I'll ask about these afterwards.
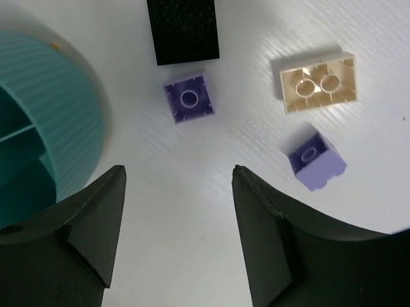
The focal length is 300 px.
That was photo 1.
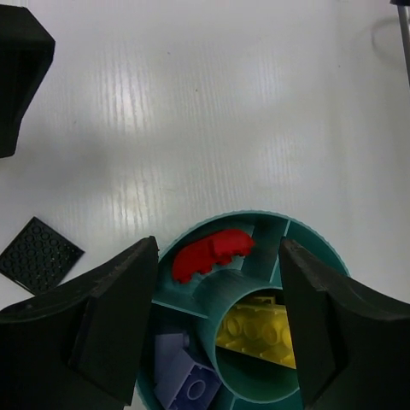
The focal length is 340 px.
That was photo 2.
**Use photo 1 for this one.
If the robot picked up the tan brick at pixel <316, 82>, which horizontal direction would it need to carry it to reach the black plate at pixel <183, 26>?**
left

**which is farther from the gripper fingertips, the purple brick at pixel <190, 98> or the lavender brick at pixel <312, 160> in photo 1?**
lavender brick

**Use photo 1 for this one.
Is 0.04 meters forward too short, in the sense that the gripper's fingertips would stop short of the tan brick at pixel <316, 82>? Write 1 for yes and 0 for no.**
1

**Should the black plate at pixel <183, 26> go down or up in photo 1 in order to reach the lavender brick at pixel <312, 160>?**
down

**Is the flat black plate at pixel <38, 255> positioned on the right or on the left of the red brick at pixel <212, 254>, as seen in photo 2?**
left

